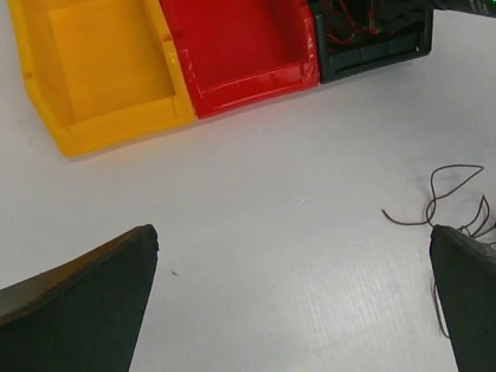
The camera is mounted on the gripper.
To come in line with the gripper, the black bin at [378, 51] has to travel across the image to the left.
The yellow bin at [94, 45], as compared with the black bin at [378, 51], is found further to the left in the image.
